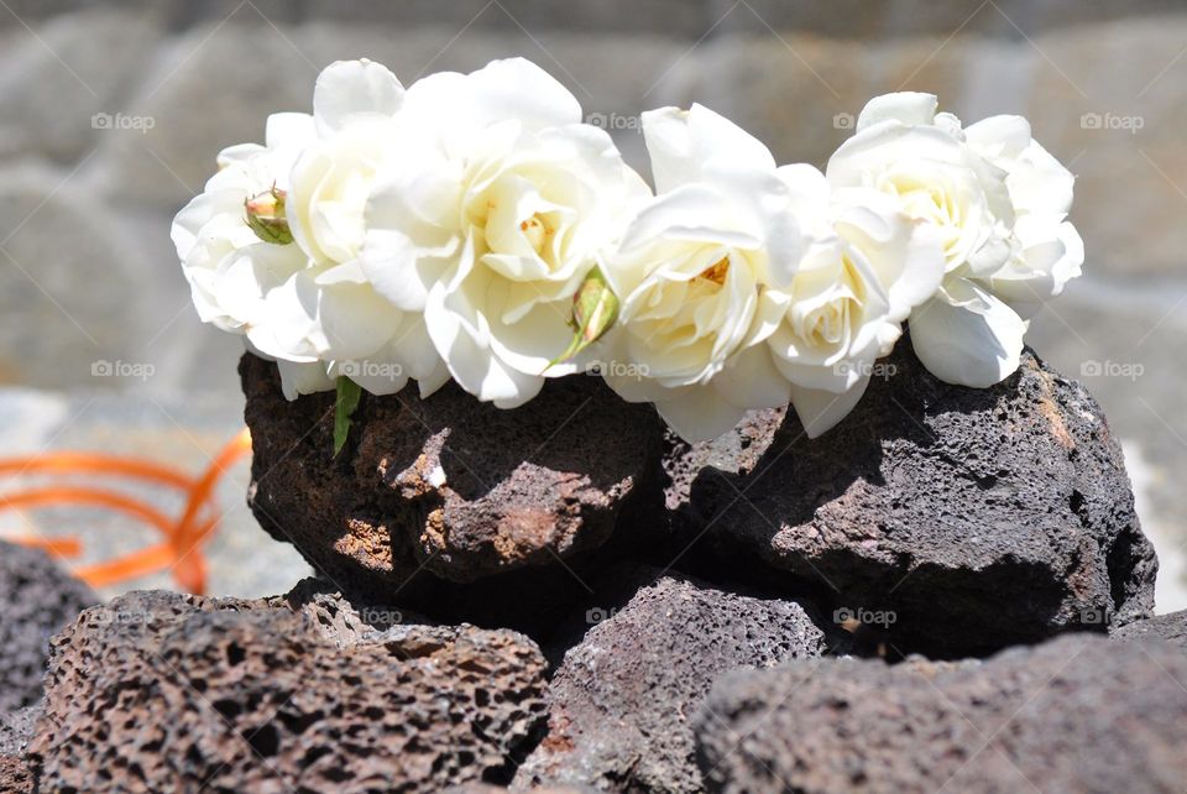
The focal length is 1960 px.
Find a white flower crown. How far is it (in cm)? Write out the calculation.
Location: (618, 256)
Endpoints: (173, 238), (1082, 262)
Size in pixels = sqrt((1082 - 173)**2 + (262 - 238)**2) = 909 px
Physical size ~ 22.0 cm
Distance from the camera = focal length * physical size / size in pixels = 1960 * 22.0 / 909 = 47.4 cm
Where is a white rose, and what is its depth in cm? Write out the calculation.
Location: (495, 221)
Endpoints: (485, 400), (507, 61)
Size in pixels = sqrt((507 - 485)**2 + (400 - 61)**2) = 340 px
Physical size ~ 8.1 cm
Distance from the camera = focal length * physical size / size in pixels = 1960 * 8.1 / 340 = 46.7 cm
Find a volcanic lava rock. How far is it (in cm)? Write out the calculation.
Location: (944, 511)
Endpoints: (691, 500), (1136, 522)
Size in pixels = sqrt((1136 - 691)**2 + (522 - 500)**2) = 446 px
Physical size ~ 11.3 cm
Distance from the camera = focal length * physical size / size in pixels = 1960 * 11.3 / 446 = 49.7 cm
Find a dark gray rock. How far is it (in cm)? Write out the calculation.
Location: (281, 700)
Endpoints: (47, 696), (544, 704)
Size in pixels = sqrt((544 - 47)**2 + (704 - 696)**2) = 497 px
Physical size ~ 11.4 cm
Distance from the camera = focal length * physical size / size in pixels = 1960 * 11.4 / 497 = 45.0 cm
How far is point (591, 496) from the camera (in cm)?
48.0
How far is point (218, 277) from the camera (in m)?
0.503
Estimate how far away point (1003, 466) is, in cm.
49.6
